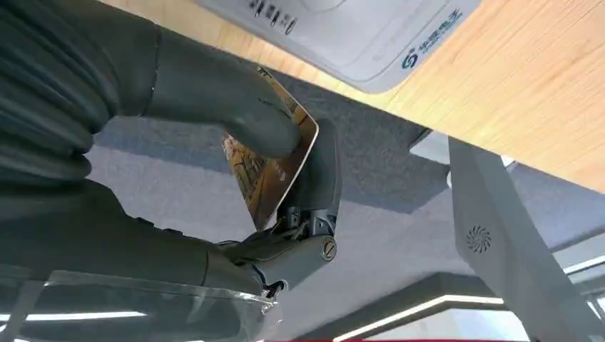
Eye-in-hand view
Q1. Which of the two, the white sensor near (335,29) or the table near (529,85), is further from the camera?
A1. the table

